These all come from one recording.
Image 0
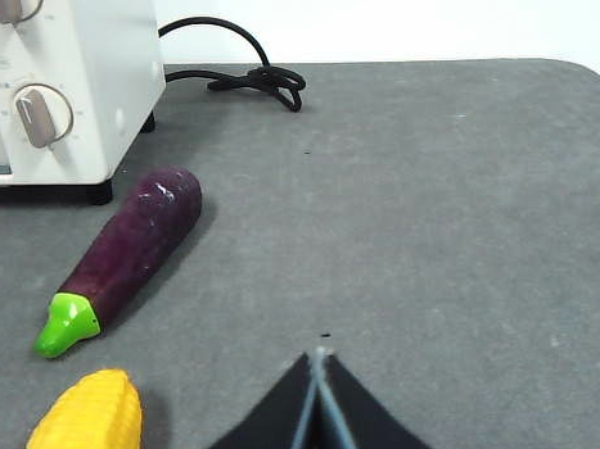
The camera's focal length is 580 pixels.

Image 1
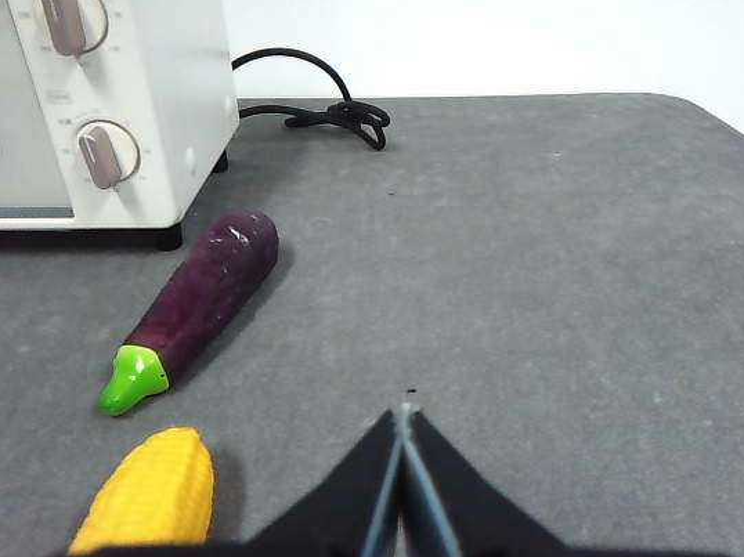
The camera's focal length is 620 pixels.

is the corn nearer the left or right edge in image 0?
Left
